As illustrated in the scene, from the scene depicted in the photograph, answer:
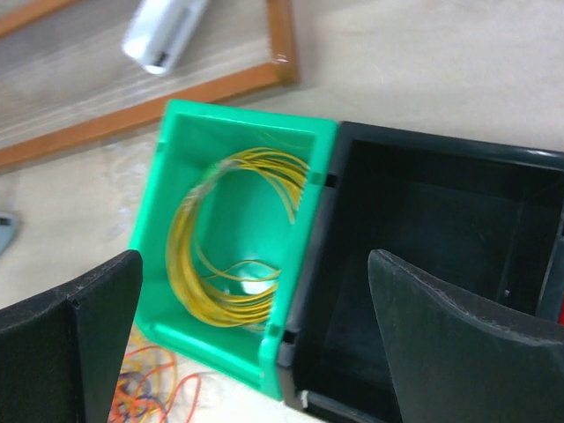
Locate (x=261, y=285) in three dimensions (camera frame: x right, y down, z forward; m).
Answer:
(-0.017, 0.059, 0.302)

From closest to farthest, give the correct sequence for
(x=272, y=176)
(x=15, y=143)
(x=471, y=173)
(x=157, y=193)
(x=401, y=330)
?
1. (x=401, y=330)
2. (x=471, y=173)
3. (x=157, y=193)
4. (x=272, y=176)
5. (x=15, y=143)

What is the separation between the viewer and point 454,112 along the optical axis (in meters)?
0.276

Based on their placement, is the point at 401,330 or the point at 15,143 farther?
the point at 15,143

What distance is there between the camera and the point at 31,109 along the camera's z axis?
425 mm

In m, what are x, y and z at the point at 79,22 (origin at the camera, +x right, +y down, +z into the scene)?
(-0.228, -0.214, 0.418)

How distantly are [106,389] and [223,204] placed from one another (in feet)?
0.723

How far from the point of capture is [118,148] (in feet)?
1.228

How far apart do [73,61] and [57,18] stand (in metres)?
0.069

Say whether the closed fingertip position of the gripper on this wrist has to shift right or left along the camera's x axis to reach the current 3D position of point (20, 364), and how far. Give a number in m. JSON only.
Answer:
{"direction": "left", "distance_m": 0.039}

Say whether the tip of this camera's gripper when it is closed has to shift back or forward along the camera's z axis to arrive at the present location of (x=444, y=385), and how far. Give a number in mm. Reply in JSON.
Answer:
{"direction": "back", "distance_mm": 58}

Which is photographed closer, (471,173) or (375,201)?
(471,173)

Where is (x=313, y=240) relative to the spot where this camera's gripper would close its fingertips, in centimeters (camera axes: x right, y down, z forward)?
(2.8, -0.1, 6.8)

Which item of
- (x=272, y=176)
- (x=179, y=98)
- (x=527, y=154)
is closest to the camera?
(x=527, y=154)

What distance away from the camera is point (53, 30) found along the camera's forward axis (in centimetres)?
43.1

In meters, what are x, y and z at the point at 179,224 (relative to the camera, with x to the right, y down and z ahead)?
(-0.077, 0.010, 0.281)

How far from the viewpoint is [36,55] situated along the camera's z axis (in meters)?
0.436

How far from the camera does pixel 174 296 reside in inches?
11.45

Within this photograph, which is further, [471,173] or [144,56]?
[144,56]

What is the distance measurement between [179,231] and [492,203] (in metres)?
0.216

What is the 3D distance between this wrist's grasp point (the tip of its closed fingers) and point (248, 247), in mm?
163

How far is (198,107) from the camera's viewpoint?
0.252m

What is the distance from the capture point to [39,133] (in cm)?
41.4

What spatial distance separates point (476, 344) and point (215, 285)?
0.834 ft

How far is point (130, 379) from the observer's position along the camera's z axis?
329 mm

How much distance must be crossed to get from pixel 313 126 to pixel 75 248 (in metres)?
0.286

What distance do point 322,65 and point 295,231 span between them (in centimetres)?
16.2
